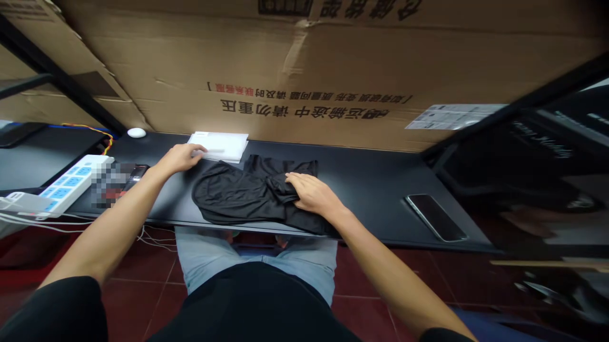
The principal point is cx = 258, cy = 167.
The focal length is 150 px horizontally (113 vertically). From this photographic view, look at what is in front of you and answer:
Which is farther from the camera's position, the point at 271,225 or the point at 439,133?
the point at 439,133

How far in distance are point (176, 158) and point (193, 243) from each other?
35.2cm

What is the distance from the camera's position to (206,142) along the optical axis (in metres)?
0.513

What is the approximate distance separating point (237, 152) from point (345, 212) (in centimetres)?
35.9

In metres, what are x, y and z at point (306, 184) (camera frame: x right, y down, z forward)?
(0.110, 0.052, 0.349)

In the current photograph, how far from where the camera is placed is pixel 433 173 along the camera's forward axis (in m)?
0.545

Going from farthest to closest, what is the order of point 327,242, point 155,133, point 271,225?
point 155,133, point 327,242, point 271,225

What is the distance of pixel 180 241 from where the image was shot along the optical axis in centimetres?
48.6

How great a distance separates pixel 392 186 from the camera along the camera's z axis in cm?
59.0

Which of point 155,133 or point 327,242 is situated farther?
point 155,133

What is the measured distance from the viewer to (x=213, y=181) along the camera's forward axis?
42.7 centimetres

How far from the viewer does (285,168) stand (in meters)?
0.471

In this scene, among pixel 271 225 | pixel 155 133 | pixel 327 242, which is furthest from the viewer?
pixel 155 133

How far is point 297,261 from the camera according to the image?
1.469 feet

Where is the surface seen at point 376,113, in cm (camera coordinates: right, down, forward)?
(33.7, -20.5, 43.4)

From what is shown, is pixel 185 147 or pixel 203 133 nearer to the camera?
pixel 185 147

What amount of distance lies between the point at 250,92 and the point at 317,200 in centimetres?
37.5

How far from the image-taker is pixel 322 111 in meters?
0.424

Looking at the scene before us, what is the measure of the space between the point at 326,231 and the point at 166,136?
0.671 meters

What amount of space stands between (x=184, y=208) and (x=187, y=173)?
140 millimetres

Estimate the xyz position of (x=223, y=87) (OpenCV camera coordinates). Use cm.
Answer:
(-8.6, -26.3, 37.7)

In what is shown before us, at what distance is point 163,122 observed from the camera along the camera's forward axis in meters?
0.529

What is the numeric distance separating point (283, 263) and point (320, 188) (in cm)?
32.7
